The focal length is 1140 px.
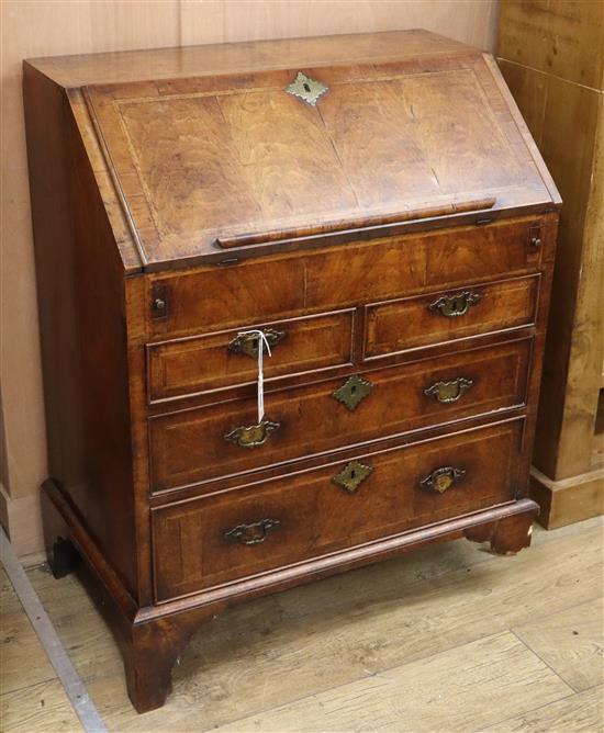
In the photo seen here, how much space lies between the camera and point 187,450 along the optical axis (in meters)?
2.10

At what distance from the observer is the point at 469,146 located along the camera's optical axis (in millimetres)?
2229

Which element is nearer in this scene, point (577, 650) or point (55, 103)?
point (55, 103)

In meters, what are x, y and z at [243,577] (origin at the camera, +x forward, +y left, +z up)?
(2.28, 0.12, -0.42)

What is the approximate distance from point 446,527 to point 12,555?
1012 mm

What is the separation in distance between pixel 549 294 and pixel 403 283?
0.37m

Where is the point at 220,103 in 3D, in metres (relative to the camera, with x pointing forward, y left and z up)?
(2.08, 0.15, 0.48)

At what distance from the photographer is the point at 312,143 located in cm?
211

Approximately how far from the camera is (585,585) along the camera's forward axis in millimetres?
2643

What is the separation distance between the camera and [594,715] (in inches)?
89.4

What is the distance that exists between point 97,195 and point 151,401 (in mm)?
369

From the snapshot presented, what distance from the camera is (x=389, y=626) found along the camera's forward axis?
250 cm

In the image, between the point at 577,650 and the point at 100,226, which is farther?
the point at 577,650

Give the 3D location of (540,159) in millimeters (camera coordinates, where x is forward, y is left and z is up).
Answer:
(2289, -481, 417)

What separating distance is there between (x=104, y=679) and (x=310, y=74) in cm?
128

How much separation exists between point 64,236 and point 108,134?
0.29m

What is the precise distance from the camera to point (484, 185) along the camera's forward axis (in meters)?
2.20

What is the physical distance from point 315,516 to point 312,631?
0.31m

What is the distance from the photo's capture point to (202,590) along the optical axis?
7.36 feet

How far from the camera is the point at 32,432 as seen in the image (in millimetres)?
2572
